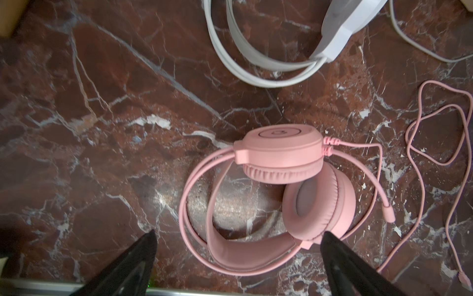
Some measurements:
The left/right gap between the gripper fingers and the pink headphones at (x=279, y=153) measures 2 inches right.
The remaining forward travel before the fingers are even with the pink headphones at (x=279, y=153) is 3 inches.
